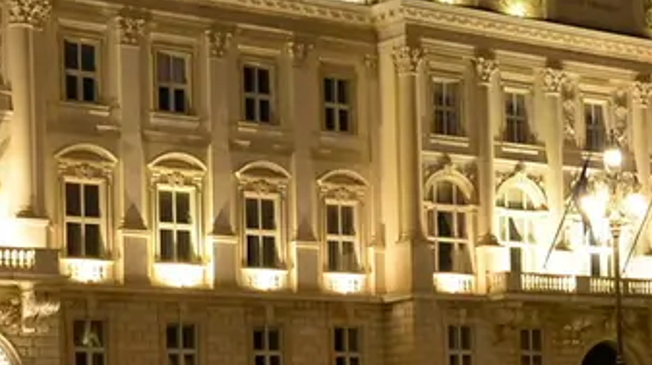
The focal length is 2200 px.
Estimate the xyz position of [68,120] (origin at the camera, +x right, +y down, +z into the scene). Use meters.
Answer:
(-6.32, -1.53, 55.01)

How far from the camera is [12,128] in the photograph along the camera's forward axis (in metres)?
53.2

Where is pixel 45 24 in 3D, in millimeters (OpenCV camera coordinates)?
(-6816, -3872, 54425)

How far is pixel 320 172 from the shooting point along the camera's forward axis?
59594mm

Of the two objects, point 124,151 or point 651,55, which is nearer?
point 124,151

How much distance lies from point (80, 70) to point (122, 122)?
5.51 ft

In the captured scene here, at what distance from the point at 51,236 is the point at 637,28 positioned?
21307mm

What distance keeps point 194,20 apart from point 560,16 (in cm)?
1239

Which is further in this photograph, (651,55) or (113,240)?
(651,55)

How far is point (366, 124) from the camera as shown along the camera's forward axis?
6082cm

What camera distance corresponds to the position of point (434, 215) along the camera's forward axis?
198 ft

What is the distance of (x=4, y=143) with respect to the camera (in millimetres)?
53116

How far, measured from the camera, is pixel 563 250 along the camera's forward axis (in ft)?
207

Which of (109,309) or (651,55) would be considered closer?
(109,309)

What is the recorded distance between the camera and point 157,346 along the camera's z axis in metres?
55.6

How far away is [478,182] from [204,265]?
9.07m

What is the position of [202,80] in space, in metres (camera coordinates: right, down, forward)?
(-3.20, -2.67, 57.68)

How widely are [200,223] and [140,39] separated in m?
4.94

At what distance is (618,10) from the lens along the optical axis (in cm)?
6612

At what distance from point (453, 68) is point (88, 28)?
11158 millimetres
